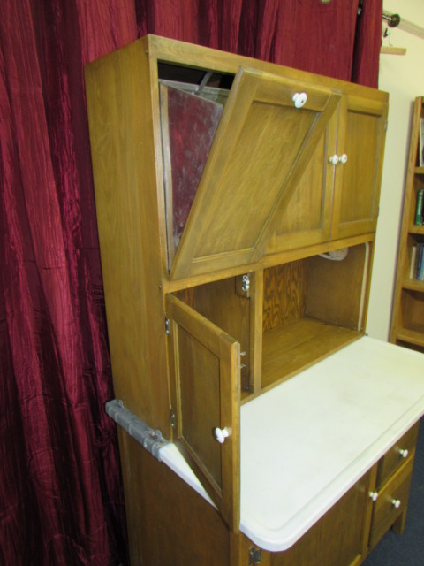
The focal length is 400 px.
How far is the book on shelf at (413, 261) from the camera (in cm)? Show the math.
Opposite edges: (415, 245), (411, 279)
Real span: about 21.5 cm
Apparent span = sqrt((415 - 411)^2 + (279 - 245)^2) = 34 px
Depth = focal length * real span / apparent span = 400 * 21.5 / 34 = 252.9 cm
